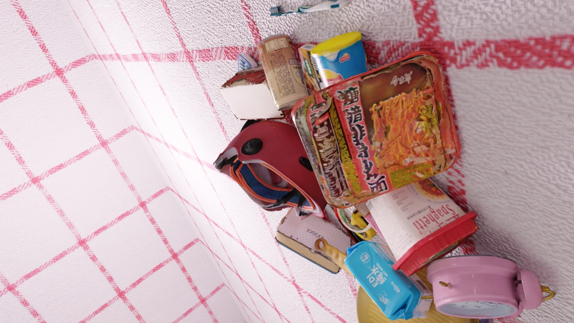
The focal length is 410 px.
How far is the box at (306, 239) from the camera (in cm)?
93.4
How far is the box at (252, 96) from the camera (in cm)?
79.2
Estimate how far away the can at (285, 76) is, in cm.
68.6
